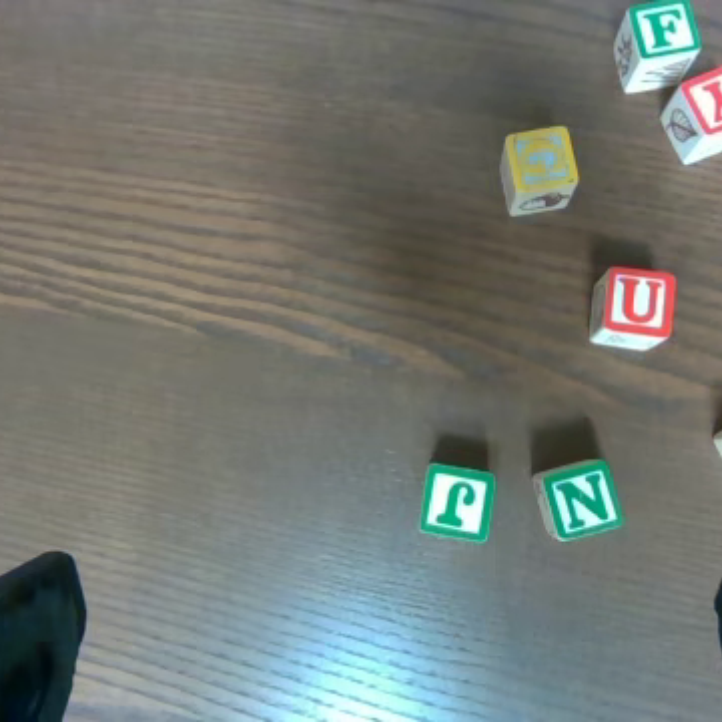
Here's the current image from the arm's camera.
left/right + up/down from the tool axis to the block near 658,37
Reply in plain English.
131 mm right and 76 mm up to line up with the block near 658,37.
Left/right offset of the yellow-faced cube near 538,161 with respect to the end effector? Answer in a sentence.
It's 69 mm right.
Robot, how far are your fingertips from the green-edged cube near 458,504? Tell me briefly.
My estimate: 196 mm.
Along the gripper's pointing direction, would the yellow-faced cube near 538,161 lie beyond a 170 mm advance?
Yes.
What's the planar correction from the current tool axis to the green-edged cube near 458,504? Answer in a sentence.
In the tool frame, pointing the fingers straight at the green-edged cube near 458,504 calls for a shift of 29 mm right and 110 mm down.
